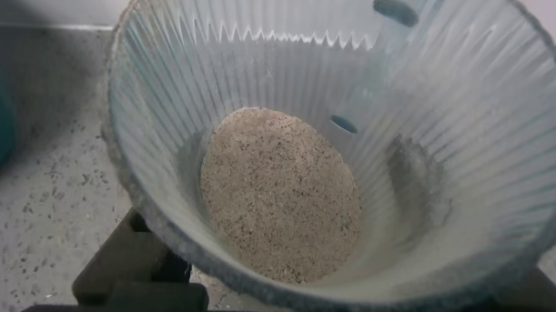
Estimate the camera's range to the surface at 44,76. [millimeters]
217 millimeters

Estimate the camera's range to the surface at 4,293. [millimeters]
146 millimeters

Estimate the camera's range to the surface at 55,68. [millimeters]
222 millimeters

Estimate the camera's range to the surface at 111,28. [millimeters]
245 millimeters

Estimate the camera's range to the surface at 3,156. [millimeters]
175 millimeters

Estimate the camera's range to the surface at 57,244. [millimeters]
159 millimeters

